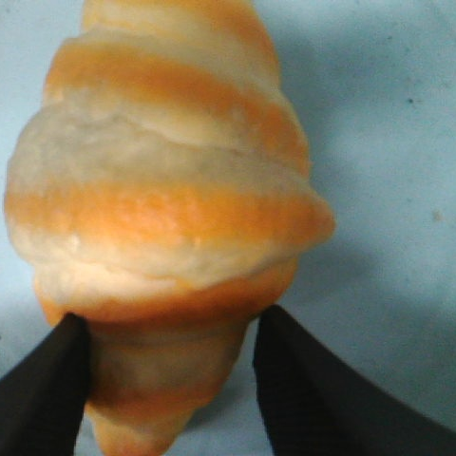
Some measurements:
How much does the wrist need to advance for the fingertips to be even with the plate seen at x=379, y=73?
5.1 centimeters
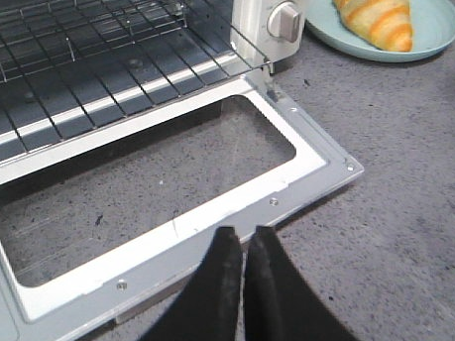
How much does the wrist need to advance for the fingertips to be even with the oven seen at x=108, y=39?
38.0 centimeters
